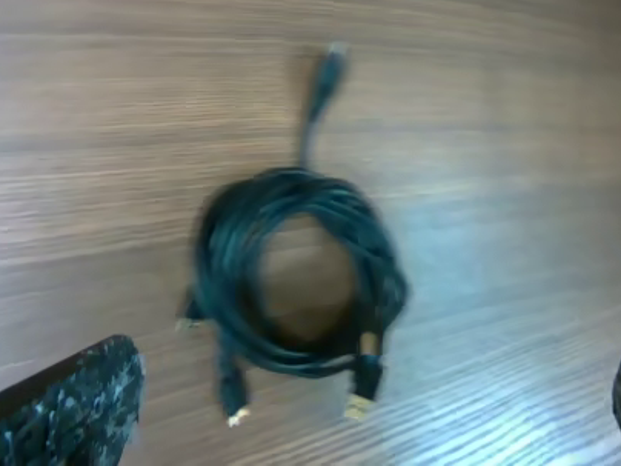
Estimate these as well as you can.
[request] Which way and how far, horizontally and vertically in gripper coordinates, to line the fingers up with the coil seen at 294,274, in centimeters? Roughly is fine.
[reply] It's 5 cm left and 10 cm down in the gripper's frame.
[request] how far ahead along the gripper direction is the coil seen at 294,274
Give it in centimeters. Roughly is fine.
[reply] About 17 cm, forward only.
